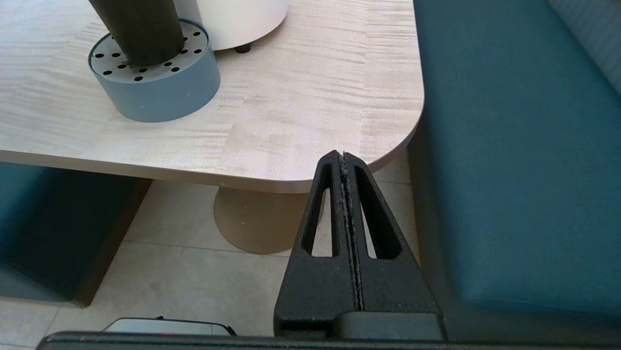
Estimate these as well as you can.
Quick one: the spot at (x=171, y=265) nearer the lens than the tray @ (x=160, y=95)?
no

How far apart, point to point, are the cup @ (x=138, y=29) and the tray @ (x=160, y=95)?
It's about 6.0 centimeters.

Between the spot at (x=236, y=263) and the spot at (x=611, y=236), how far is it?
~92.3 centimeters

Can you tell me which is farther away, the spot at (x=57, y=227) or the cup @ (x=138, y=29)?
The spot at (x=57, y=227), it's more distant.

Estimate the camera's range to the spot at (x=611, y=236).
The depth is 54.6 centimeters.

Tell me how far into the scene the spot at (x=285, y=36) sits, measured from the camera.
Estimated at 42.0 centimeters.

Which of the spot at (x=246, y=244) and the spot at (x=490, y=175) is at the front, depth-wise?
That would be the spot at (x=490, y=175).

distance from camera to the spot at (x=236, y=263)?
Around 100.5 centimeters.

